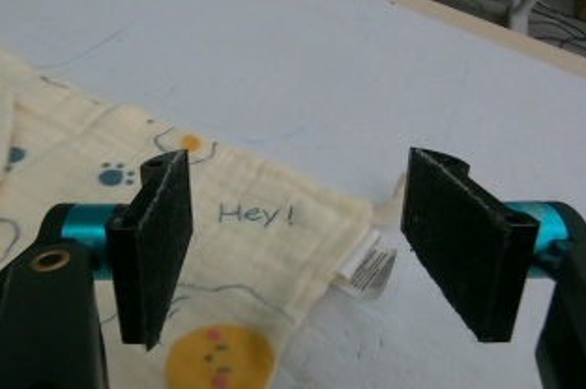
width of the small tag near column 366, row 270?
Answer:
17 mm
How far away does the cloth near column 279, row 227 sit from the point where this was shot?
Answer:
181 mm
camera to the small tag near column 366, row 270 distance pls
Answer:
173 mm
